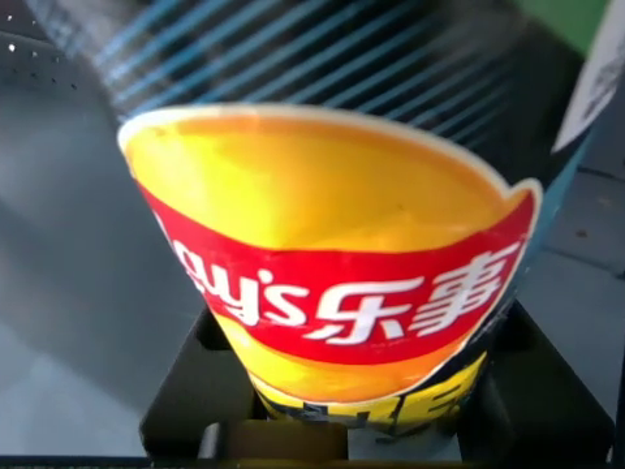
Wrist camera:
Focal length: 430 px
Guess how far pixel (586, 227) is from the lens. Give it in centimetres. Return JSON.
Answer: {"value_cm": 20.6}
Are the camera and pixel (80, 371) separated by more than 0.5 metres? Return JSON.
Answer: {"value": false}
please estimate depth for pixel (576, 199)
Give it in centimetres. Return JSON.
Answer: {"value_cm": 19.7}
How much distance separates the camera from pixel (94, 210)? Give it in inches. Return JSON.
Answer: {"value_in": 12.2}
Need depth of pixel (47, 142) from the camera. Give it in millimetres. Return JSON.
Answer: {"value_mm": 370}
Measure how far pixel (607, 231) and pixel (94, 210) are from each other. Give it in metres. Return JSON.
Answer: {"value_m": 0.320}
